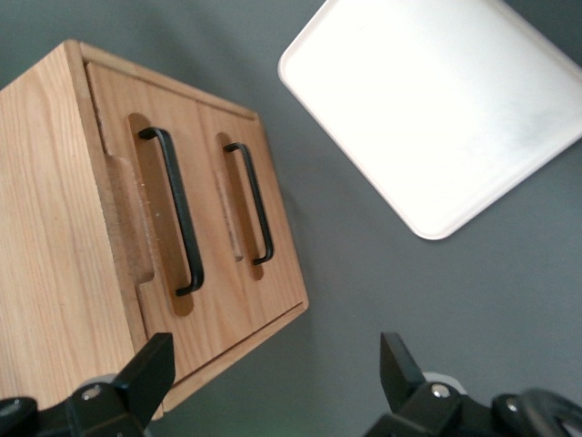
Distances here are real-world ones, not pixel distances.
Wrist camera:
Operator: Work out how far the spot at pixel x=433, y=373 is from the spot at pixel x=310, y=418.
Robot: roughly 23.5cm
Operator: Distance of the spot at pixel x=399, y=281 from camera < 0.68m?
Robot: yes
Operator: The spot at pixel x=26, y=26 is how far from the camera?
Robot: 87.6cm.
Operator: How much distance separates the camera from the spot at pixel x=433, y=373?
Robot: About 51.3cm from the camera.
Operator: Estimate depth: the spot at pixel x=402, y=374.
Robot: The spot at pixel x=402, y=374 sits about 10.6cm away.
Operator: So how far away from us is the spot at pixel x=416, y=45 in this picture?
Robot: 48.6cm or so.
